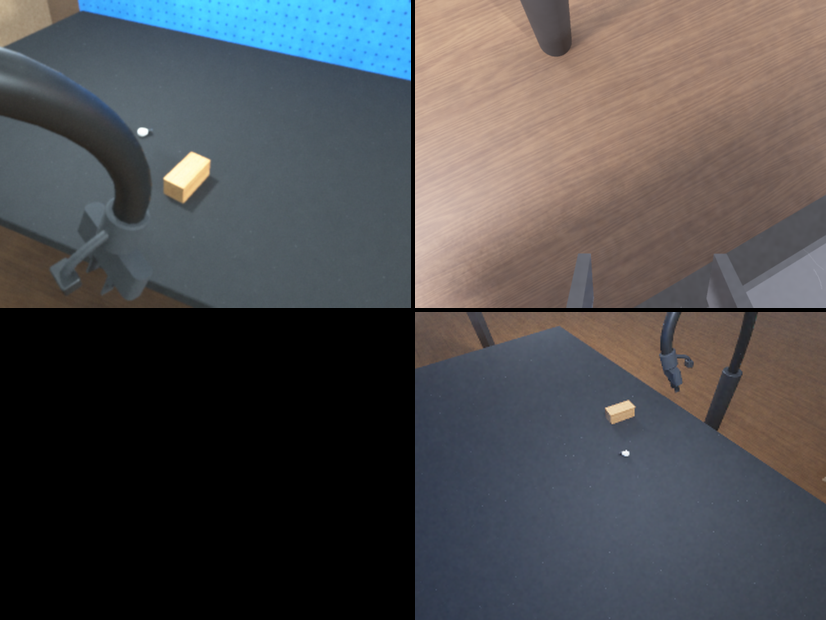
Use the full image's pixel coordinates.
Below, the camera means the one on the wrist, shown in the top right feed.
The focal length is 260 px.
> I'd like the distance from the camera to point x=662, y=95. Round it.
about 0.76 metres
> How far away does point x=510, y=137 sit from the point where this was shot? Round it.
about 0.70 metres
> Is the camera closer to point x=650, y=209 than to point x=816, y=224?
no
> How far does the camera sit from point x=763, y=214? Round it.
about 0.84 metres
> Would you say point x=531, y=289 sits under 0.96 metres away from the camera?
yes
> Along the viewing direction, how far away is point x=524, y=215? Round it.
about 0.72 metres
